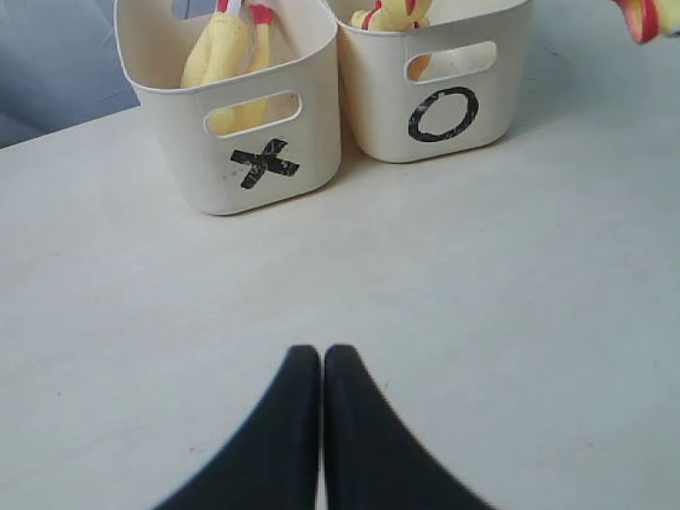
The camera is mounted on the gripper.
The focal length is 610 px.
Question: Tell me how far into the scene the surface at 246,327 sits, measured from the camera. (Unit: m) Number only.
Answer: 0.471

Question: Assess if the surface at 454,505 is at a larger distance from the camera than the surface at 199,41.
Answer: no

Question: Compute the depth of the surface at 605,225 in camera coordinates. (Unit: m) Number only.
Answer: 0.511

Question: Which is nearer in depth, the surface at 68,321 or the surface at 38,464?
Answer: surface at 38,464

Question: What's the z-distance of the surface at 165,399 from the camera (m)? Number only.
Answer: 0.435

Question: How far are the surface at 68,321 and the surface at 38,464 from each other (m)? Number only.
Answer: 0.120

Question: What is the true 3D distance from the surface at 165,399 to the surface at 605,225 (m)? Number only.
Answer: 0.372

